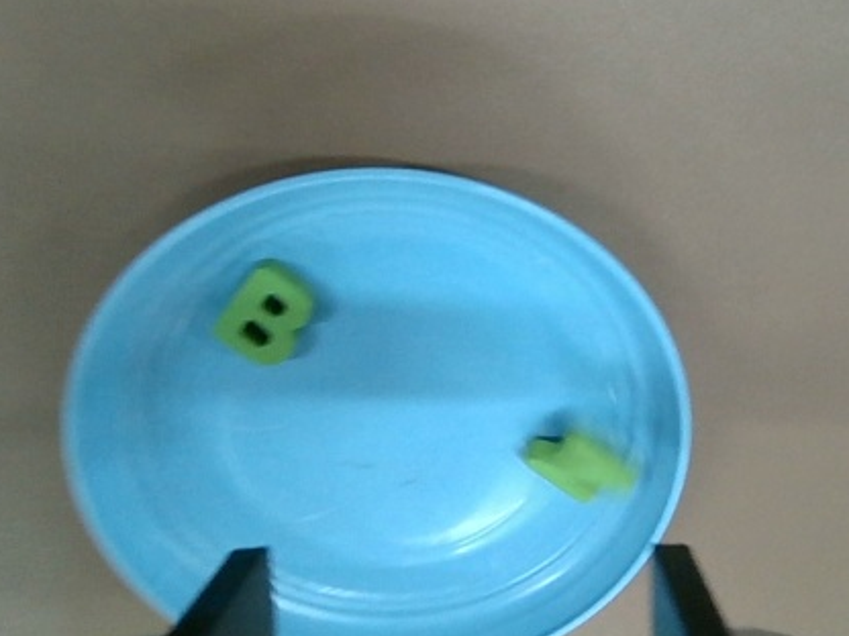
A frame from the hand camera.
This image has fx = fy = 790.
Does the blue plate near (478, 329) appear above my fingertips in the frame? Yes.
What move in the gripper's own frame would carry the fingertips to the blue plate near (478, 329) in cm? Right 0.1 cm, then up 3.4 cm, then forward 10.2 cm.
